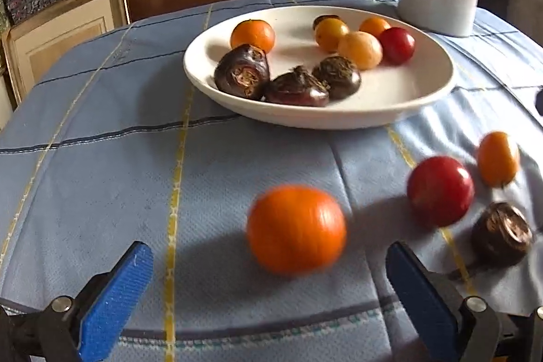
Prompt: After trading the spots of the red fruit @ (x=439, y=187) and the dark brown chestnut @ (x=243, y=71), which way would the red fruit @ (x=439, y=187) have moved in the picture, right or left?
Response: Left

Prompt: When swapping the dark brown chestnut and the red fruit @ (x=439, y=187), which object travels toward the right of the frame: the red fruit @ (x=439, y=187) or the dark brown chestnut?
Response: The dark brown chestnut

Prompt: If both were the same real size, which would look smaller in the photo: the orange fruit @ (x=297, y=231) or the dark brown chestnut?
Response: The dark brown chestnut

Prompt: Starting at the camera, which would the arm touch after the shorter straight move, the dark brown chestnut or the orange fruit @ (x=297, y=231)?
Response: The orange fruit

